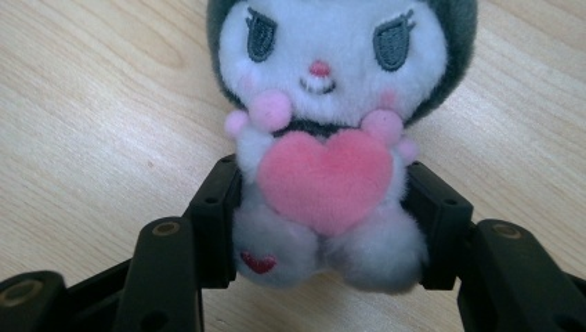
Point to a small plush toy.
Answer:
[325,83]

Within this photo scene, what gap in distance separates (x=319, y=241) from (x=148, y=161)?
3.03 inches

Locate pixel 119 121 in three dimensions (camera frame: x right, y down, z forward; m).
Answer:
(-0.067, -0.017, 0.116)

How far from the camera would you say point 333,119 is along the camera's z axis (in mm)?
81

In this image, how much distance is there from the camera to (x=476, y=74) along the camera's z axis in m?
0.115

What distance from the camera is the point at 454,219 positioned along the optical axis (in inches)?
2.81

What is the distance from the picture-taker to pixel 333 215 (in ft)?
0.248

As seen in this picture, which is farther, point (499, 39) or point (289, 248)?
point (499, 39)

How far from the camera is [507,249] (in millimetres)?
61

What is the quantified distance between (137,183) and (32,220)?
0.045 m

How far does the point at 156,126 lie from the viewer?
0.380ft

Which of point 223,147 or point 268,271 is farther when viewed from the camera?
point 223,147

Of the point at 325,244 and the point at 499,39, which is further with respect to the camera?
the point at 499,39

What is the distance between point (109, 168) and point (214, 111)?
0.154 feet

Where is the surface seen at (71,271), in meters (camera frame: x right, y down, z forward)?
(-0.089, 0.043, 0.120)

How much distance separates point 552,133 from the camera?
4.61 inches

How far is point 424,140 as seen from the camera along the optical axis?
11.7 centimetres

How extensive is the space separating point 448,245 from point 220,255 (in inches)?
2.21
